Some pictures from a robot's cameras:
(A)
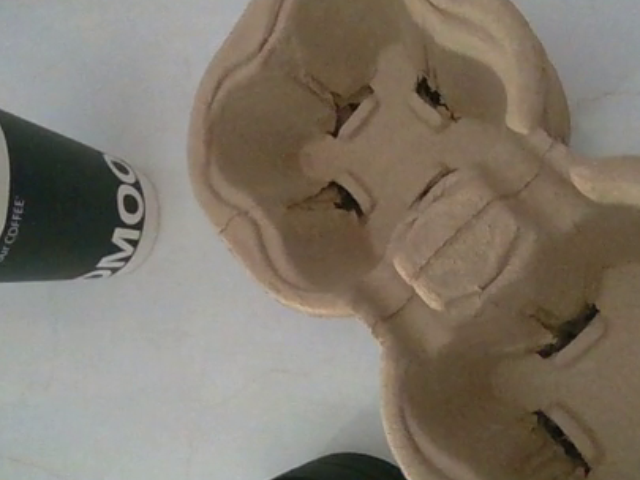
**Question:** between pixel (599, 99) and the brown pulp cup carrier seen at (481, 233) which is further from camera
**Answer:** pixel (599, 99)

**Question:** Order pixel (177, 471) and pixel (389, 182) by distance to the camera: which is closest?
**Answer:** pixel (389, 182)

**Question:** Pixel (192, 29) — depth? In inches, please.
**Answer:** 13.1 inches

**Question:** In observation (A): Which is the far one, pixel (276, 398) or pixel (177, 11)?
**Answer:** pixel (177, 11)

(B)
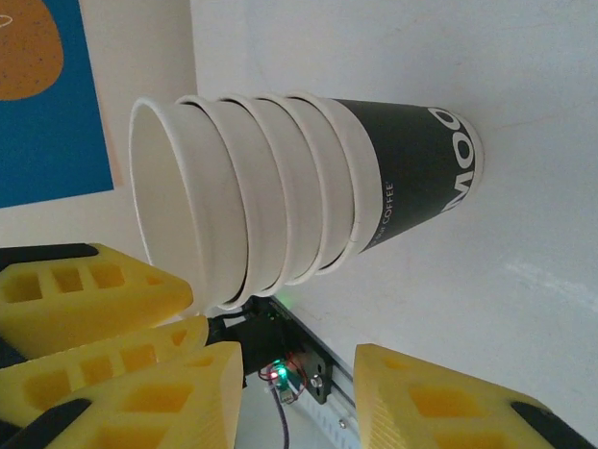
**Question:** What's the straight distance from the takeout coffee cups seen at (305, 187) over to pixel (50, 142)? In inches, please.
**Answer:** 21.2 inches

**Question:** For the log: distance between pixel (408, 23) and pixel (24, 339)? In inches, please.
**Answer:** 10.0 inches

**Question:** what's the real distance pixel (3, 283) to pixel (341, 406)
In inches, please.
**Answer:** 14.7 inches

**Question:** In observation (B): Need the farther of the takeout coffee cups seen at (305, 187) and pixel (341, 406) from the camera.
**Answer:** pixel (341, 406)

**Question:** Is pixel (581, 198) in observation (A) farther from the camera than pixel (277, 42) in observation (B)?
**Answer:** nope

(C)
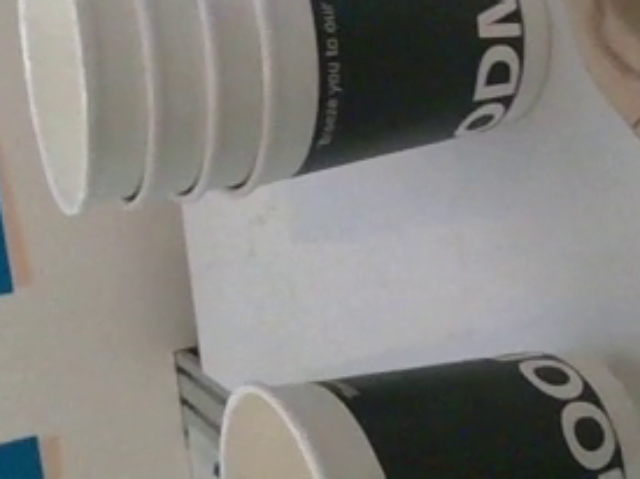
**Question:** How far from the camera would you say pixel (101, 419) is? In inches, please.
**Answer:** 32.0 inches

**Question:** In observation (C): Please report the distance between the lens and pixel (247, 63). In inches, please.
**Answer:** 10.0 inches

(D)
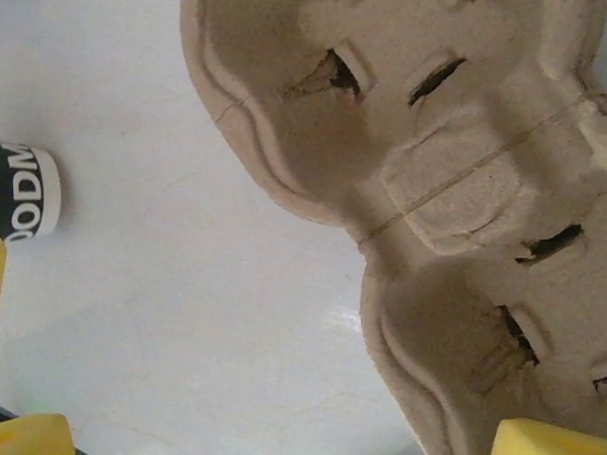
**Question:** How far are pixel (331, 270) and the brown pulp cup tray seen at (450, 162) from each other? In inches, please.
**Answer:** 5.1 inches

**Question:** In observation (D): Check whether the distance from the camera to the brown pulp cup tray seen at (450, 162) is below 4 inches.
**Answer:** nope

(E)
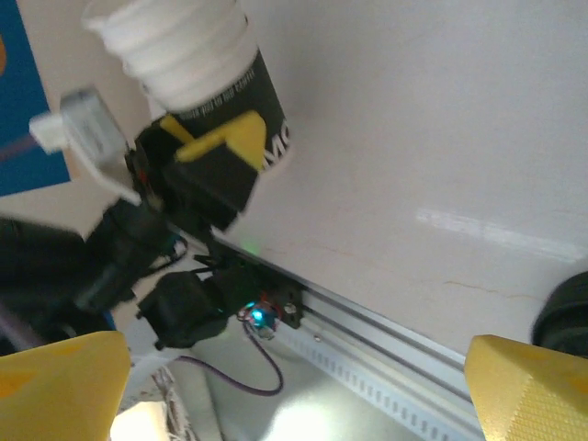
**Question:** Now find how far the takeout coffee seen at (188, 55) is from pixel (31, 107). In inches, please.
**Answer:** 18.6 inches

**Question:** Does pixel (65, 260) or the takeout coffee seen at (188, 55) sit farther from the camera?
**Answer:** pixel (65, 260)

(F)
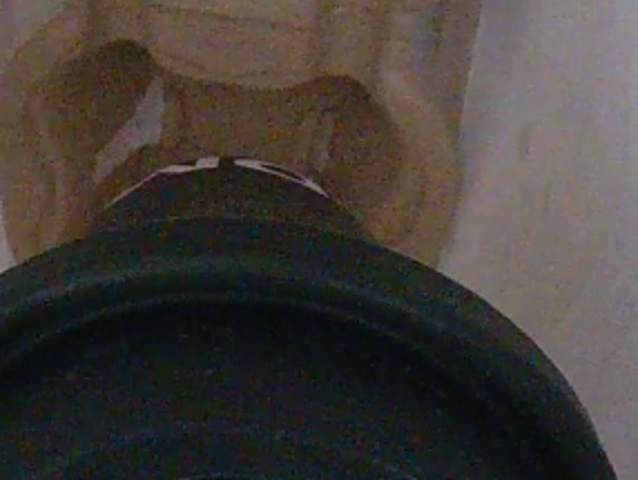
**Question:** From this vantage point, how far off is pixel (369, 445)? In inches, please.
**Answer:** 2.7 inches

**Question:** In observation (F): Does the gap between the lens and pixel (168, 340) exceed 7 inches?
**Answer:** nope

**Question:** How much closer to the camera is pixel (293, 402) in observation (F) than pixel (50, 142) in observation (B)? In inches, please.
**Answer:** 18.0 inches

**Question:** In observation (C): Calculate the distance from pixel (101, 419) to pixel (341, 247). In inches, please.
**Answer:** 16.3 inches

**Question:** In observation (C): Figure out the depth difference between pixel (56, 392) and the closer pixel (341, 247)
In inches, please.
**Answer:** 12.2 inches

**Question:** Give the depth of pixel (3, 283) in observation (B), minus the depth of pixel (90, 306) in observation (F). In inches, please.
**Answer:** 1.3 inches

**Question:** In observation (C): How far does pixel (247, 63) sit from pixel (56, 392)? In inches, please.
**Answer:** 23.8 inches

